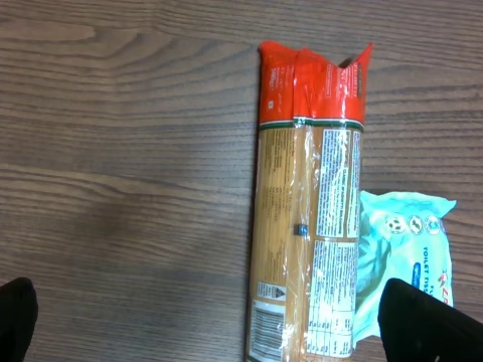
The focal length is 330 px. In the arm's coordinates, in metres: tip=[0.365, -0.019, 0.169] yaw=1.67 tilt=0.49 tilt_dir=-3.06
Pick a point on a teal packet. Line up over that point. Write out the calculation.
Teal packet: pixel (404, 249)
Going straight down, the gripper lands at: (199, 228)
Error right in the image ≈ 0.152 m
Error up in the image ≈ -0.011 m
Image right, in the arm's axes = (cos(yaw), sin(yaw)) = (cos(1.67), sin(1.67)) = (-0.099, 0.995)
Image up, in the arm's axes = (-sin(yaw), cos(yaw)) = (-0.995, -0.099)
Move = error right × image right + error up × image up = 0.152 × (-0.099, 0.995) + (-0.011) × (-0.995, -0.099) = (-0.004, 0.152) m
Goal = tip + move = (0.365, -0.019) + (-0.004, 0.152) = (0.361, 0.133) m
Length of the move = √((-0.004)² + 0.152²) = 0.152 m
Lined up to begin with (within 0.02 m)? 0.152 ≥ 0.02, so no
